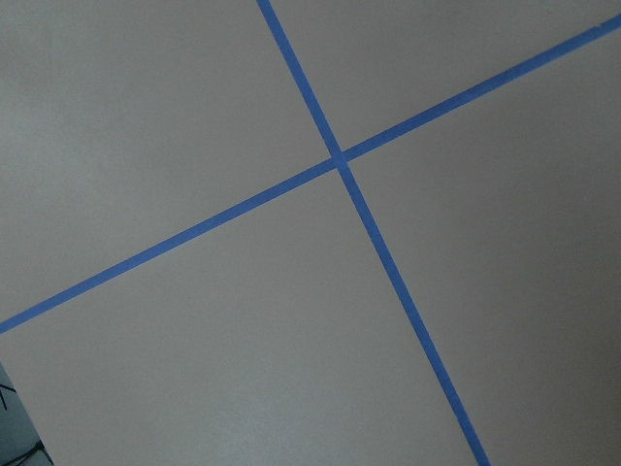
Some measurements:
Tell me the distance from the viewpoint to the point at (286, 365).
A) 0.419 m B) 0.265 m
A
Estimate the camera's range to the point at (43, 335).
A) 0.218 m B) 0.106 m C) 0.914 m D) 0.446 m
D
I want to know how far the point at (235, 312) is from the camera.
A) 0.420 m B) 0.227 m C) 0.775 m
A
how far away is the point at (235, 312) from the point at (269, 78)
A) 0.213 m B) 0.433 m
A
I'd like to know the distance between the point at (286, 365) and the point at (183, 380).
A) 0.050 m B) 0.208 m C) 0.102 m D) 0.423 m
C
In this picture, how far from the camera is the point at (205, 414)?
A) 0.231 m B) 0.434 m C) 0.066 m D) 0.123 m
B
